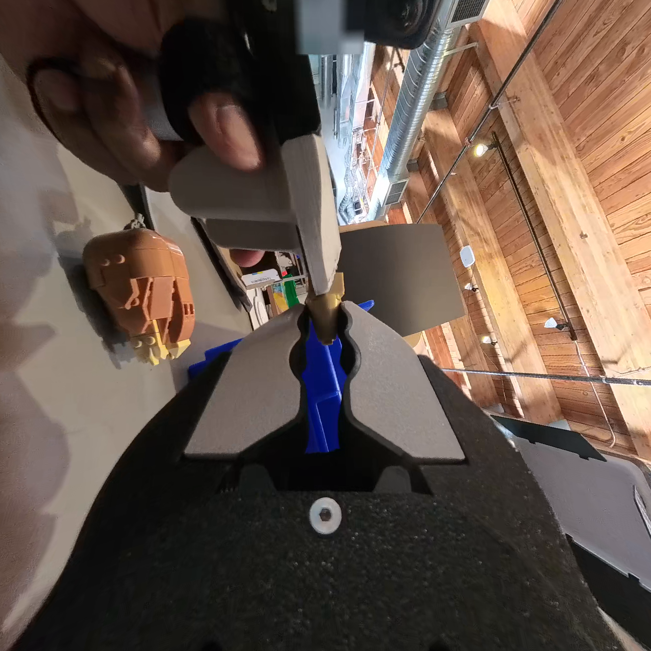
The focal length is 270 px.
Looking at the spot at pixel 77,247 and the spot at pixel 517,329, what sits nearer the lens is the spot at pixel 77,247.
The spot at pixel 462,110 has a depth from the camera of 3.54 m.
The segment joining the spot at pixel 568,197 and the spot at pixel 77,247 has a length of 3.20 m.
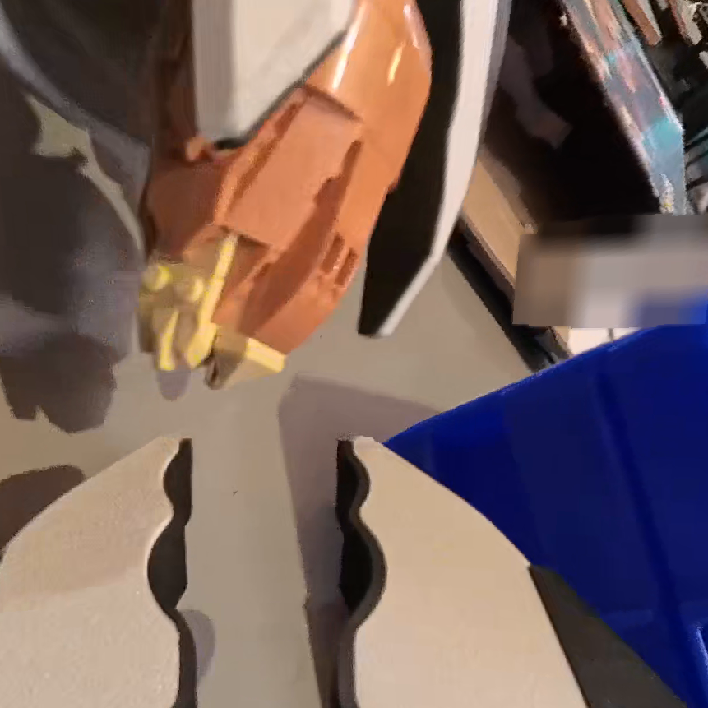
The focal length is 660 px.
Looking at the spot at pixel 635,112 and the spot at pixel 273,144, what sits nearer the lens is the spot at pixel 273,144.
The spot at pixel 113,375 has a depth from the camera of 0.19 m.
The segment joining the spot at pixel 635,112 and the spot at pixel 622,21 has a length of 0.15 m.
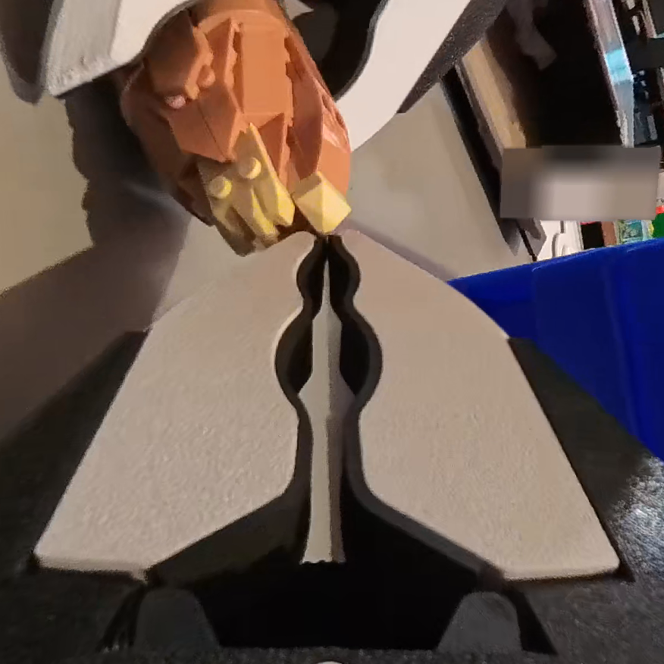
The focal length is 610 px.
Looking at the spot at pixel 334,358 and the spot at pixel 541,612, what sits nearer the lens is the spot at pixel 541,612.
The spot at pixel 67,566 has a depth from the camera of 0.07 m.
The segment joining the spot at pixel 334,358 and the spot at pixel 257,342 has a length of 0.14 m.
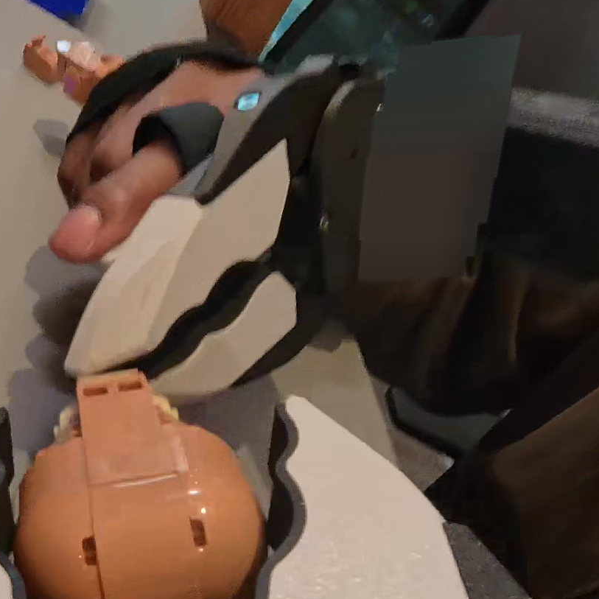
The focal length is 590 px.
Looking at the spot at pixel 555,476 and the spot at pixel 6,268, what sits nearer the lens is the spot at pixel 6,268.
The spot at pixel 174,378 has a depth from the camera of 0.17 m.
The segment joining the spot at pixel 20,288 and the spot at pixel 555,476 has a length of 0.32 m.
